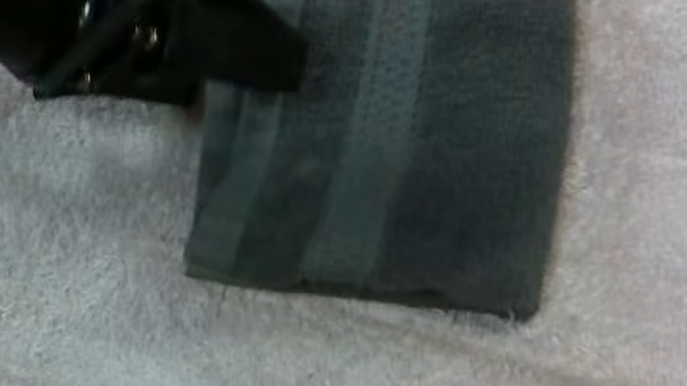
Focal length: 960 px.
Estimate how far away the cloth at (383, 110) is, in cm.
38.8
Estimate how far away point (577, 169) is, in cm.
37.9
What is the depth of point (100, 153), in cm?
44.2
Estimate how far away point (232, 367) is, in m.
0.401
